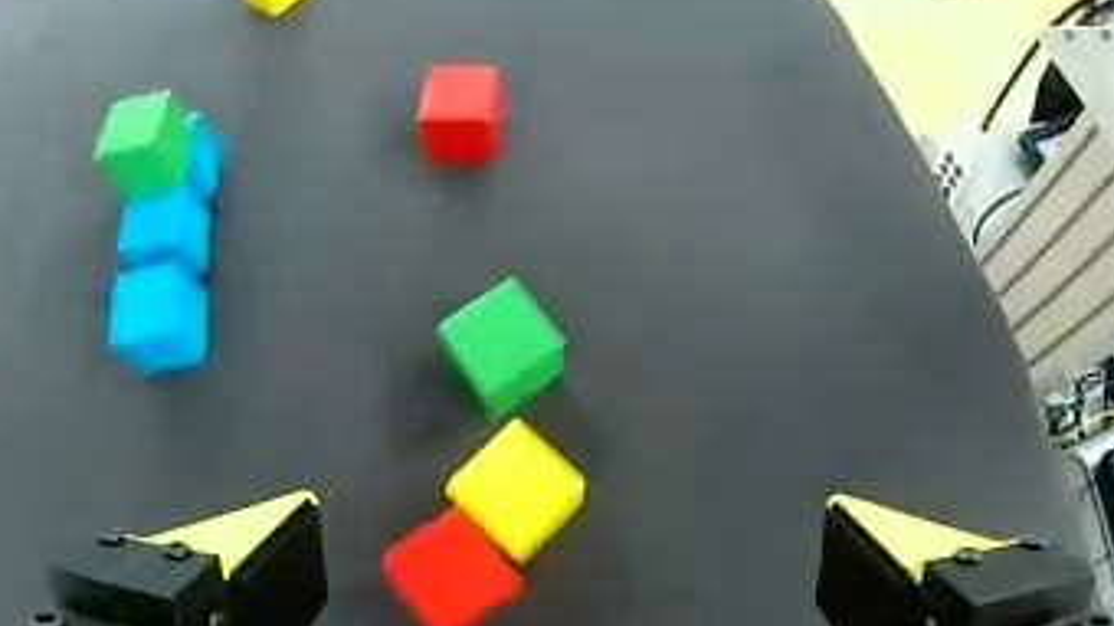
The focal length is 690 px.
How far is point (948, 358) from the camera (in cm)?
24.8
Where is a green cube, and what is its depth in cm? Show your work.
Location: (506, 339)
Opposite edges: (465, 373), (547, 319)
Span in pixels = sqrt((547 - 465)**2 + (373 - 319)**2) = 98 px
Actual span ~ 3.2 cm
Distance from the camera = focal length * actual span / span in pixels = 690 * 3.2 / 98 = 22.5 cm
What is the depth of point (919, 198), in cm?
29.0
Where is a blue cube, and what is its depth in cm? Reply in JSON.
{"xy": [162, 306], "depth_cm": 22.7}
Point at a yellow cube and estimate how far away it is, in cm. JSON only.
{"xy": [512, 486], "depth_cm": 19.8}
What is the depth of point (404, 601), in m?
0.205
